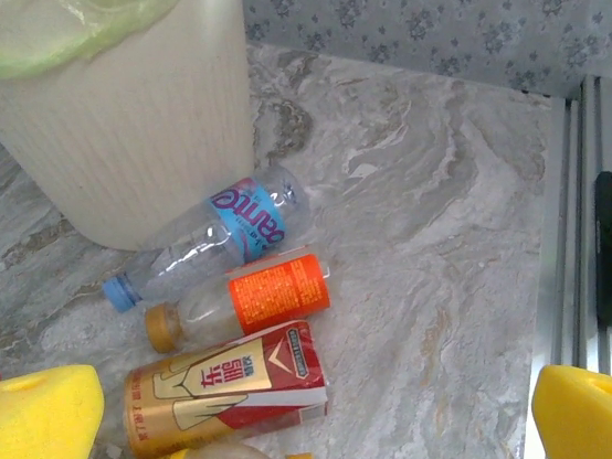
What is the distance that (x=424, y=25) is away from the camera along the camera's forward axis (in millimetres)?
661

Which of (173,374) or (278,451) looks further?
(278,451)

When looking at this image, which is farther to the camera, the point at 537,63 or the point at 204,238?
the point at 537,63

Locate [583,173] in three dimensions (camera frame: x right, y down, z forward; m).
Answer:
(0.328, -0.066, 0.503)

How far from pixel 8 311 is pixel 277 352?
0.280 meters

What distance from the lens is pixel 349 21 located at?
702 millimetres

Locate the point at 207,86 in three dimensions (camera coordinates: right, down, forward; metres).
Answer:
(-0.078, -0.113, 0.341)

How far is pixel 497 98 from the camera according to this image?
59.2 cm

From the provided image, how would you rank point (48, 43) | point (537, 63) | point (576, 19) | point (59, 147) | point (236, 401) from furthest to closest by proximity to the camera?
1. point (537, 63)
2. point (576, 19)
3. point (59, 147)
4. point (236, 401)
5. point (48, 43)

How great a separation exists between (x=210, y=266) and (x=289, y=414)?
148 mm

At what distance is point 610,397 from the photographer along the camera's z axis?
7.3cm

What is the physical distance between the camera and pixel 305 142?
1.784 ft

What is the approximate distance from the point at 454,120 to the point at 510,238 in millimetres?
196

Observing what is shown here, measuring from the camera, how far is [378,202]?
478mm

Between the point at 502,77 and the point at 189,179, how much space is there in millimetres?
536

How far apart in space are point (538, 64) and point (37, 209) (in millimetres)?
704

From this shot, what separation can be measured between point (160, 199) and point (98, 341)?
13.8 cm

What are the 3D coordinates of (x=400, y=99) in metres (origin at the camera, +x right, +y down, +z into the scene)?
(0.130, -0.179, 0.596)

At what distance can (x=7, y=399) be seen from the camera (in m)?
0.074

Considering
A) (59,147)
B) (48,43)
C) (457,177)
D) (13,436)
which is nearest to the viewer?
(13,436)

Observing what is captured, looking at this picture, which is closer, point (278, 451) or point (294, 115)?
point (278, 451)

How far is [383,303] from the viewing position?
0.400 m

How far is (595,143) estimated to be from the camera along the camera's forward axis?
0.529 meters
